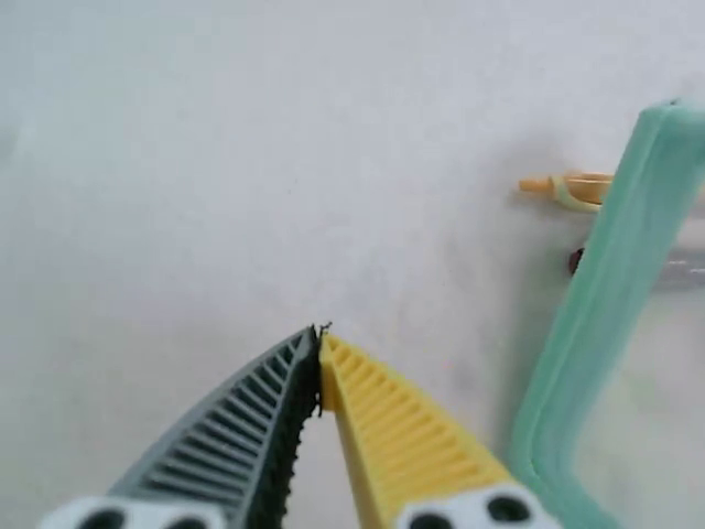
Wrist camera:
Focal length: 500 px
Range to the spot at (x=468, y=142), in centimetres? A rough figure will do. Number only.
Answer:
20
How much further away from here is the spot at (x=314, y=262) than the spot at (x=377, y=422), in centimetres? A rough figure will do. Number only.
Answer:
9
Which is further off, the spot at (x=665, y=291) or the spot at (x=372, y=29)?
Answer:
spot at (x=372, y=29)
What is the distance between the camera and the spot at (x=226, y=398), in centimetres? A rough figure will do. Number only.
Answer:
10
